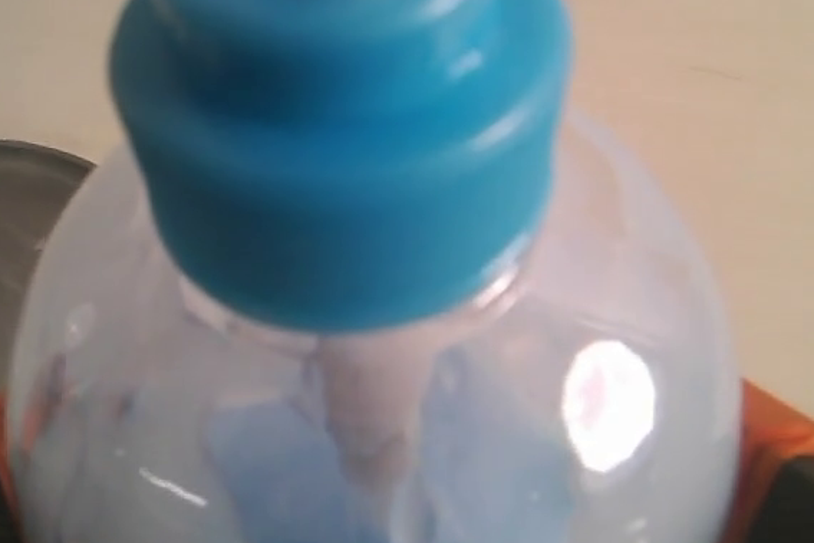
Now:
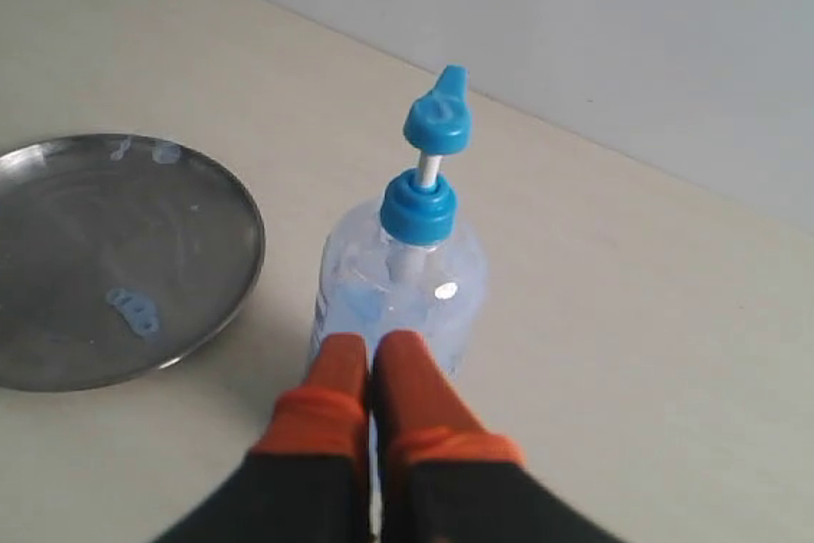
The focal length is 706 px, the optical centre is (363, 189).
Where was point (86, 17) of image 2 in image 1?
out of view
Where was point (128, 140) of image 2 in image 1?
out of view
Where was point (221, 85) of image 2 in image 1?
[21, 14]
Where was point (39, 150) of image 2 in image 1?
out of view
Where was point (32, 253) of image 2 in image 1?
out of view
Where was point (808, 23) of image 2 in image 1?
out of view
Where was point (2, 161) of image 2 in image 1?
out of view
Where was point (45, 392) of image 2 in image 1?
out of view
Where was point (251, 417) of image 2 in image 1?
out of view
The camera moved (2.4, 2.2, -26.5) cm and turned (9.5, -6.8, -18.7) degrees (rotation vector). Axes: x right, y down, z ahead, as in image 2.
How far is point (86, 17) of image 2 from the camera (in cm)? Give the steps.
In image 1: out of view, so can't triangulate
Estimated depth ≈ 81.7 cm
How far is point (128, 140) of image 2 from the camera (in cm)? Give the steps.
In image 1: out of view, so can't triangulate
Estimated depth ≈ 64.6 cm
